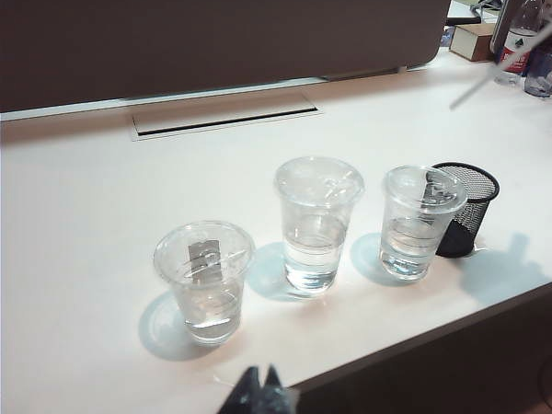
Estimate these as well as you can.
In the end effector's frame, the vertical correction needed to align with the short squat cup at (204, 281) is 16.1 cm down.
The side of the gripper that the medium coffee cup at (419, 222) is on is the right.
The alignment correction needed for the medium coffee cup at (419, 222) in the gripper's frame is 13.5 cm right and 14.8 cm down.
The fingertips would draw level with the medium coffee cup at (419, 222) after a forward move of 33.5 cm.
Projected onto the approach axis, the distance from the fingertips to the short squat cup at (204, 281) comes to 24.2 cm.
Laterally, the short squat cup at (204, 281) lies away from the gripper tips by 8.3 cm left.
